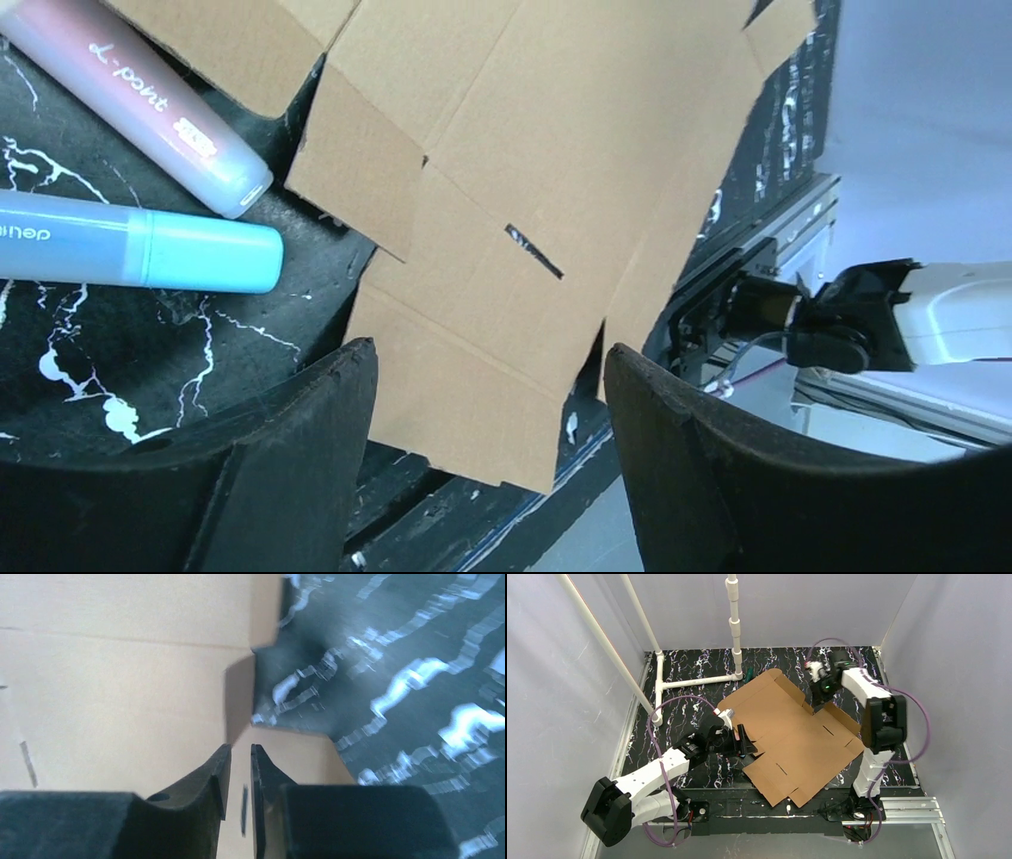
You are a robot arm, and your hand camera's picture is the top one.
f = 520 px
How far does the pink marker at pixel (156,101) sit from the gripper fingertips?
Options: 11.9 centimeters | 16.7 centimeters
11.9 centimeters
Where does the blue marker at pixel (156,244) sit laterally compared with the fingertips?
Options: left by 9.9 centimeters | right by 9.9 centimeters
left by 9.9 centimeters
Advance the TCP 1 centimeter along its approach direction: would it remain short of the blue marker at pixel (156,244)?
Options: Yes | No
Yes
